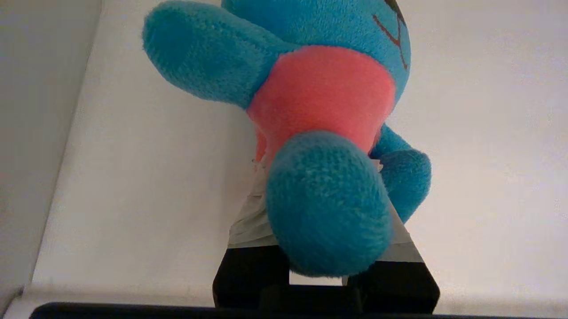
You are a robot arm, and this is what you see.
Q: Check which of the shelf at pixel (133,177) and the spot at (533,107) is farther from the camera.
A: The spot at (533,107) is the farther one.
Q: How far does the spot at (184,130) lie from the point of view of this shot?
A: Somewhere near 201 mm.
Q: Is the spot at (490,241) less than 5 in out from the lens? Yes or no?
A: no
